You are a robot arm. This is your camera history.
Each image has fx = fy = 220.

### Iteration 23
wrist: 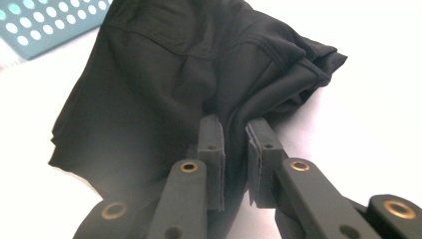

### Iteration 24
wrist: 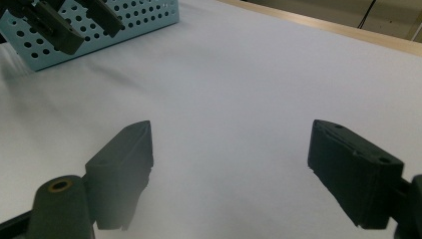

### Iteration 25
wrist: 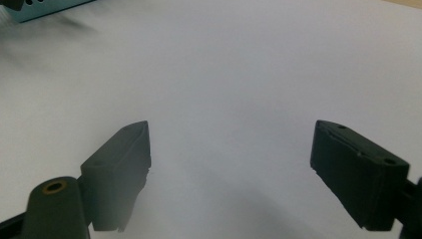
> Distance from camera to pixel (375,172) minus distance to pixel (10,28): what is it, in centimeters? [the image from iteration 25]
-25.1 cm
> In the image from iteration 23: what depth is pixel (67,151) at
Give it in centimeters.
16.6 cm
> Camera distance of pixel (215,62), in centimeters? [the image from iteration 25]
23.3 cm
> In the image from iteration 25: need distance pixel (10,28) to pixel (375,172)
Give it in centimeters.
44.9 cm
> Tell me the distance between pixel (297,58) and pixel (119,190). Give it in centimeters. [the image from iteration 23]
13.4 cm
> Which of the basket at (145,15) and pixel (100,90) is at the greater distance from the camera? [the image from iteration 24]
The basket at (145,15)
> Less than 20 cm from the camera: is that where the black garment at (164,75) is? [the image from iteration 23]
Yes
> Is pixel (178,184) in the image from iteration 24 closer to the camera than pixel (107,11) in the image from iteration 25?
Yes
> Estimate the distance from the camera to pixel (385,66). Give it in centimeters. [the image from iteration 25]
21.3 cm
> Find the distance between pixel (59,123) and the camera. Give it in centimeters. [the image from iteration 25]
18.8 cm
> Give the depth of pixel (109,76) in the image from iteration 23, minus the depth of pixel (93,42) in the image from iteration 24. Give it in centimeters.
-17.4 cm
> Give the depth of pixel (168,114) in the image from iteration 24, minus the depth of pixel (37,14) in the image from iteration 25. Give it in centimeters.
-8.8 cm
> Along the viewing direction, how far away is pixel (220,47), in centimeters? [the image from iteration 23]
16.1 cm
